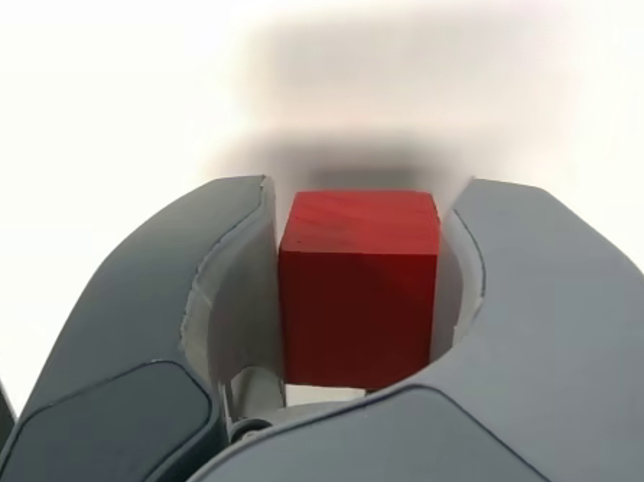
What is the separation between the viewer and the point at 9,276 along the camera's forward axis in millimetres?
225

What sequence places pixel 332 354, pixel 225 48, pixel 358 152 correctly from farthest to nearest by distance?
pixel 358 152 → pixel 225 48 → pixel 332 354

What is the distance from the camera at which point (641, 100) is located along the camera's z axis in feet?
0.691

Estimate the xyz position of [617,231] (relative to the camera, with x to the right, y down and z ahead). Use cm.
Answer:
(11.8, -0.4, 23.6)

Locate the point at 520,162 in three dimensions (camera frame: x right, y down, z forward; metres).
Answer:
(0.074, -0.030, 0.218)

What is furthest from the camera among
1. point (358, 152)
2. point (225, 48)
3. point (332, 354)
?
point (358, 152)

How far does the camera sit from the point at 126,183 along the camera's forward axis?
0.689 ft

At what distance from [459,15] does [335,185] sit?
0.239 feet

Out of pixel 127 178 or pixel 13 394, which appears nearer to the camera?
pixel 127 178

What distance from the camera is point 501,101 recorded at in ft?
0.678

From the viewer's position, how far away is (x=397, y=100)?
0.667 feet

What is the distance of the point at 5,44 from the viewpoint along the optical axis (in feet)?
0.601

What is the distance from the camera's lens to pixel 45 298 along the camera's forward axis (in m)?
0.231

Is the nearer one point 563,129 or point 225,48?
point 225,48

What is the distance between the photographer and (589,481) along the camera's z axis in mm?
55

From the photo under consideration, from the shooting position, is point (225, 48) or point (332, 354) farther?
point (225, 48)

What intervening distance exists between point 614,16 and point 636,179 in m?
0.063

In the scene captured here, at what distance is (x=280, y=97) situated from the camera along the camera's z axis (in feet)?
0.655

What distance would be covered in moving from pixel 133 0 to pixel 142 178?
2.49 inches

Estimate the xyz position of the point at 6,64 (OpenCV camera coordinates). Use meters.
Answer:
(-0.110, -0.062, 0.186)

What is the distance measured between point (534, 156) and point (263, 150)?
0.102 meters

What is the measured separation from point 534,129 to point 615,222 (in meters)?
0.056

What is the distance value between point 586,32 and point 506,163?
2.01 inches
